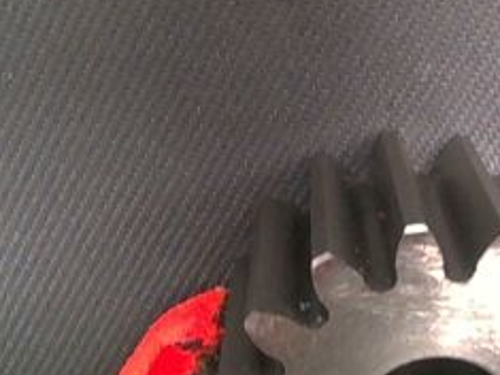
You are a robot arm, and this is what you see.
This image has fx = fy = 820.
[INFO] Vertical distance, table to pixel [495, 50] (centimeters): 0.0
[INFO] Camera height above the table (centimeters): 8.9
